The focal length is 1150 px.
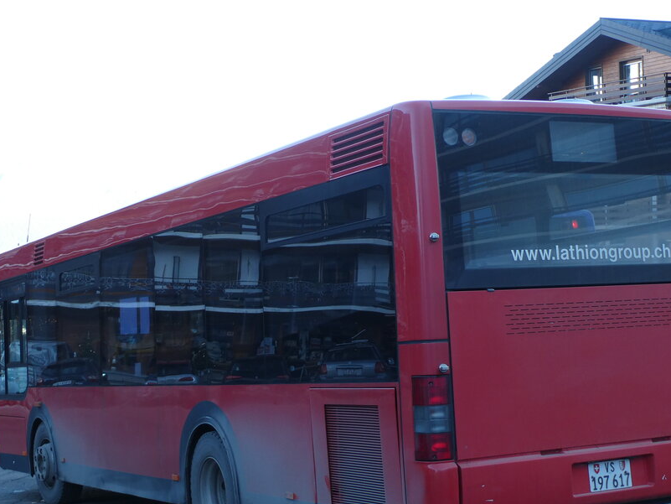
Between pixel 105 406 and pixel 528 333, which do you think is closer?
pixel 528 333

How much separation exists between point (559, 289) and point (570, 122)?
1.06 metres

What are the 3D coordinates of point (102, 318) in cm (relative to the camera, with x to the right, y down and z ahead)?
(-224, 64, 1098)

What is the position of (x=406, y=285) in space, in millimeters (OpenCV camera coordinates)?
(408, 192, 6557)

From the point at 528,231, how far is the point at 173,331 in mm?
3637

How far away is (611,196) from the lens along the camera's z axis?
717 centimetres

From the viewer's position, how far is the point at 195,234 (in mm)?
9167

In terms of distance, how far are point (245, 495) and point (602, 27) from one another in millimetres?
39098

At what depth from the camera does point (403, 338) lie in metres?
6.58

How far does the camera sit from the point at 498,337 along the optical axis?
6.73m

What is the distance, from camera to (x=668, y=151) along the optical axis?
7502mm

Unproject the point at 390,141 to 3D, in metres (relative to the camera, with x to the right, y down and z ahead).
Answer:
(0.33, -0.65, 6.77)

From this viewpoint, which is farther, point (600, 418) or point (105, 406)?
point (105, 406)

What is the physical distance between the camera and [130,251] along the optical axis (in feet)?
34.3

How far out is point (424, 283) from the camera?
6526 millimetres

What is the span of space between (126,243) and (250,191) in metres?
2.62

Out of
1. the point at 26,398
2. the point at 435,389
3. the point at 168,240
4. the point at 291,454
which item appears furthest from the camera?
the point at 26,398

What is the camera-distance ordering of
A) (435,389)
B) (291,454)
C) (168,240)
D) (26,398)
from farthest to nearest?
(26,398)
(168,240)
(291,454)
(435,389)

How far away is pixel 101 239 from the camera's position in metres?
11.2

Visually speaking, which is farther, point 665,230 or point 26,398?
point 26,398

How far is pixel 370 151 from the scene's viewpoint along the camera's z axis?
22.9ft

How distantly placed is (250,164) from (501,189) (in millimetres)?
2281

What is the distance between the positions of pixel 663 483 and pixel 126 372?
5.23m
